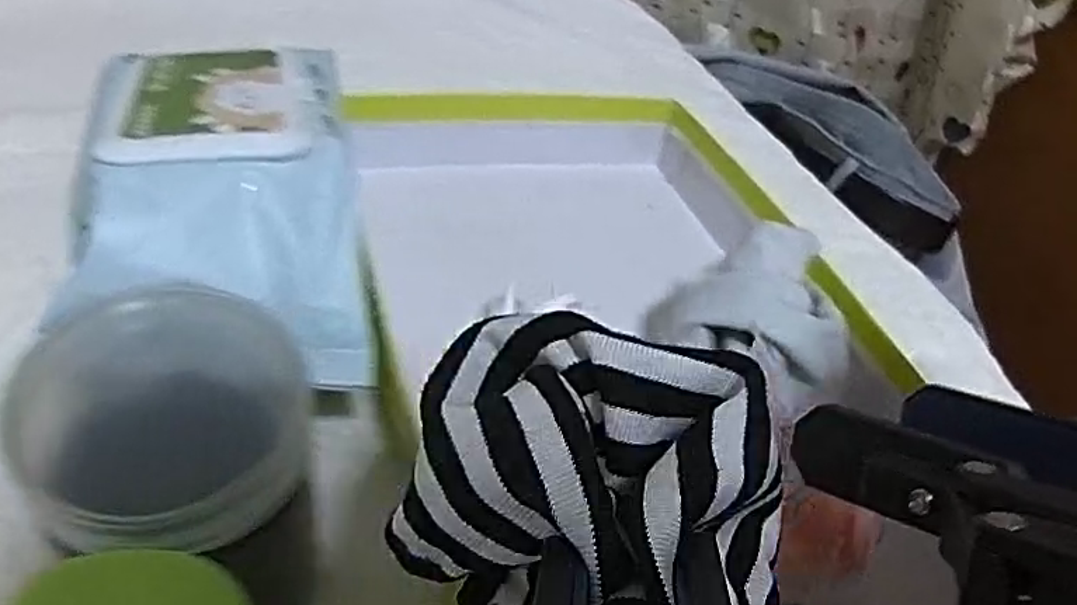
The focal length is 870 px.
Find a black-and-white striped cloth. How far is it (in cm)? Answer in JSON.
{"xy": [555, 424], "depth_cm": 12.3}
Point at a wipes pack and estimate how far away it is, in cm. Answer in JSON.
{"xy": [212, 170], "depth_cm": 20.8}
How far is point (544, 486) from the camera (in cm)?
11.8
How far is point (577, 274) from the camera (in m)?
0.315
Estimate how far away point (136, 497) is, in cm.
14.4
